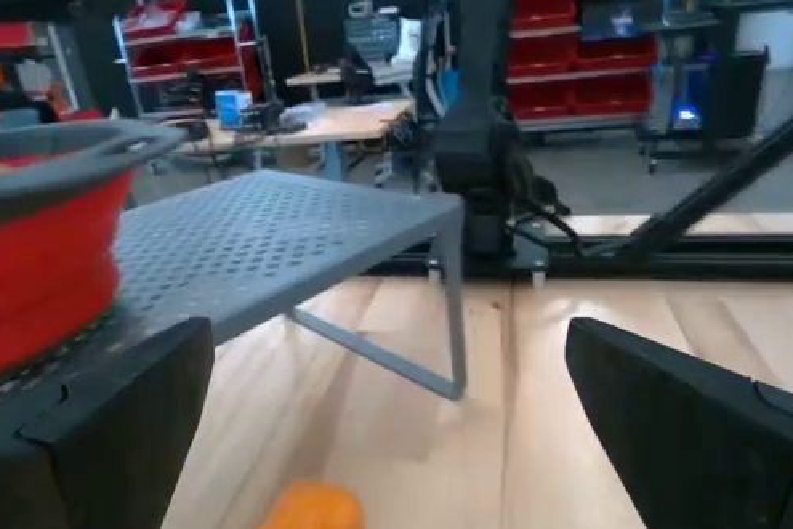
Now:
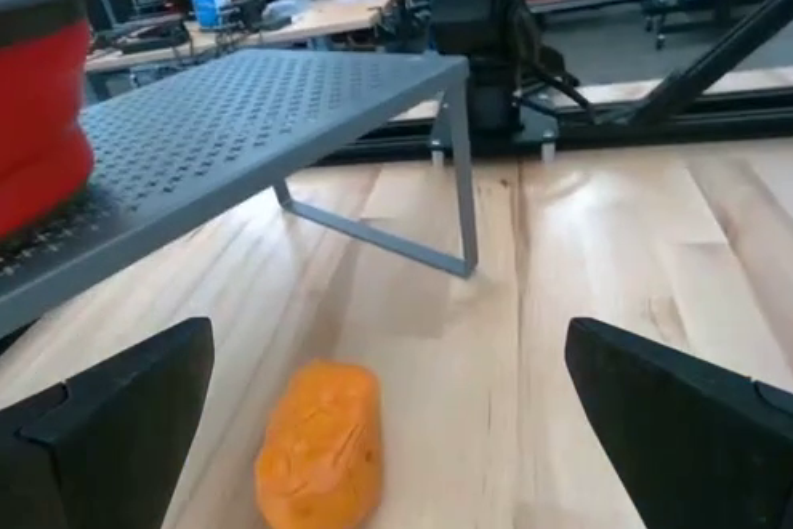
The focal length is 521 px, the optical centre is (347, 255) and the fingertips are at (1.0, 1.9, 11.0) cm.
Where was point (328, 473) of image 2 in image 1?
out of view
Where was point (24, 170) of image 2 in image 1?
[61, 294]
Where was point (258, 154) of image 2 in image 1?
[268, 285]
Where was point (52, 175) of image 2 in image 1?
[82, 298]
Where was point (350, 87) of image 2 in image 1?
[356, 221]
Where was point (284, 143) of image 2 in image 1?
[292, 276]
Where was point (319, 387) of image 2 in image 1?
[304, 509]
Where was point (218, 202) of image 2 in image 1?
[229, 330]
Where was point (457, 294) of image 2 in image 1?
[445, 416]
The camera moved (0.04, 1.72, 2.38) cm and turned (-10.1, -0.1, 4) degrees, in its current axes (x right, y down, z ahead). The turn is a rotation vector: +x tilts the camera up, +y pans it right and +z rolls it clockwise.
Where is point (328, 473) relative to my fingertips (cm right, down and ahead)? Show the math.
In image 1: out of view, so can't triangulate
Depth by eye ~ 21.6 cm
Right of the camera = (x - centre x) * depth / focal length = (328 - 347) * 21.6 / 521 = -0.8 cm
Down from the camera = (y - centre y) * depth / focal length = (473 - 255) * 21.6 / 521 = 9.0 cm
Offset = (right, down, depth) - fingertips = (-0.8, 9.0, 21.6) - (1.0, 1.9, 11.0) = (-1.8, 7.1, 10.6) cm
Would closing now pinch that exact spot? no
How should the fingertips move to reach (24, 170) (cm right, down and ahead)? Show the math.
In image 1: (61, 294)
Lens distortion: small
With the camera's turn undone = (61, 294) rotated by (10.1, 0.1, -4) degrees = (63, 222)
Shift in y = 222 - 170 = 52 px
Pixels from centre = 222 - 255 = -33 px
Depth = (focal length * move down - pixels from centre * move ahead) / shift = (521 * 1.72 - (-33) * 2.38) / 52 = (896.12 - (-78.54)) / 52 = 974.66 / 52 = 18.7 cm
Right of the camera = (x - centre x) * depth / focal length = (24 - 347) * 18.7 / 521 = -11.6 cm
Down from the camera = (y - centre y) * depth / focal length = (170 - 255) * 18.7 / 521 = -3.1 cm
Offset = (right, down, depth) - fingertips = (-11.6, -3.1, 18.7) - (1.0, 1.9, 11.0) = (-12.6, -5.0, 7.7) cm
Would closing now pinch that exact spot? no
